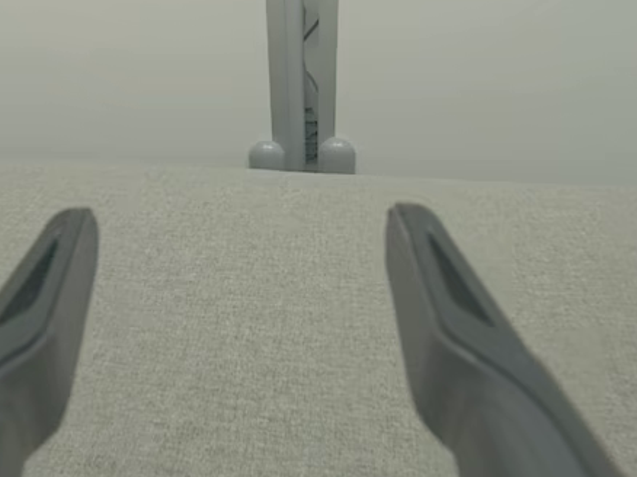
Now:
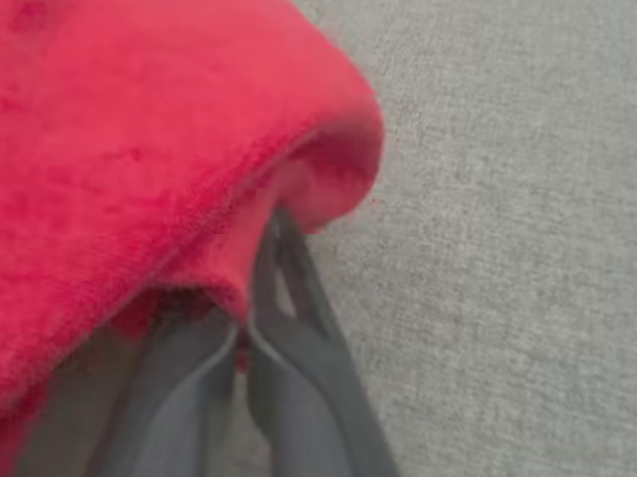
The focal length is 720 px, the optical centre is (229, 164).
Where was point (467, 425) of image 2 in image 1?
[241, 456]
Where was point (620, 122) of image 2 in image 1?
[320, 299]
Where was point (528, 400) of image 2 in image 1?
[270, 441]
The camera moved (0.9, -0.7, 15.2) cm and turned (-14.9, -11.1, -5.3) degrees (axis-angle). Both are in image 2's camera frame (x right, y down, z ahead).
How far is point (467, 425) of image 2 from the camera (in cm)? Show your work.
Same point in image 1: (241, 456)
Lens distortion: small
Corrected for the turn = (241, 456) rotated by (14.9, 11.1, 5.3) degrees = (360, 264)
Shift in y = 264 - 425 = -161 px
Pixels from centre = 264 - 164 = 100 px
Depth = (focal length * move down - pixels from centre * move ahead) / shift = (720 * (-0.7) - 100 * 15.2) / (-161) = (-504 - 1520) / (-161) = -2024 / (-161) = 12.6 cm
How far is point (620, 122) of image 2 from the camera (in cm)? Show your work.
Same point in image 1: (320, 299)
Lens distortion: small
Corrected for the turn = (320, 299) rotated by (14.9, 11.1, 5.3) degrees = (460, 126)
Shift in x = 460 - 620 = -160 px
Pixels from centre = 460 - 229 = 231 px
Depth = (focal length * move right - pixels from centre * move ahead) / shift = (720 * 0.9 - 231 * 15.2) / (-160) = (648 - 3511.2) / (-160) = -2863.2 / (-160) = 17.9 cm
